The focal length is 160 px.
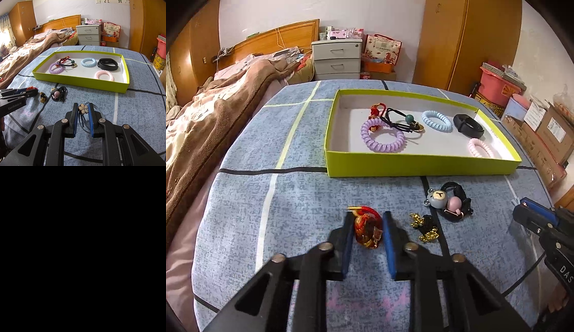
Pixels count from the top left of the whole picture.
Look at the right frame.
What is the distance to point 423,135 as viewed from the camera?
0.663 feet

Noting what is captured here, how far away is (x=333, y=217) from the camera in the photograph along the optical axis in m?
0.126

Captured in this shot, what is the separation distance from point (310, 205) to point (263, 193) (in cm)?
5.4

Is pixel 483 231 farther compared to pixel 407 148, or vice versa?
pixel 407 148

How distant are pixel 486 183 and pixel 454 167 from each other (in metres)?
0.066

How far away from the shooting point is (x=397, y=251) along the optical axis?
7.6cm

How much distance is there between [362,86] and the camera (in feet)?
0.994

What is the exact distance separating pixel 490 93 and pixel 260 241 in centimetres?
124.0

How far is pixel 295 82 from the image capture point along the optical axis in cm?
80.1

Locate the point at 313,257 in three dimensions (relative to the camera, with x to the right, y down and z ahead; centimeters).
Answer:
(-2.7, 4.0, 6.7)

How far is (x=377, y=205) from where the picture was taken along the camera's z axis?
136 mm

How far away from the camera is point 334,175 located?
147 mm

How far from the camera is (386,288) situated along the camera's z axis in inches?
3.66

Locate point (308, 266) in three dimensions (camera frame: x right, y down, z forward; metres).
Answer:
(-0.027, 0.042, 0.060)

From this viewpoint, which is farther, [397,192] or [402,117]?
[402,117]

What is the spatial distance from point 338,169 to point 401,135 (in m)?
0.091

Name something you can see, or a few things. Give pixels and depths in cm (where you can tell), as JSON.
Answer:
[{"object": "bear hair tie", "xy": [447, 201]}, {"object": "black beaded tie", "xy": [402, 120]}, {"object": "black band", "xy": [468, 127]}, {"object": "lime-green tray", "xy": [421, 167], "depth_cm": 14.5}]

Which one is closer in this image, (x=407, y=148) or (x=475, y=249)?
(x=475, y=249)
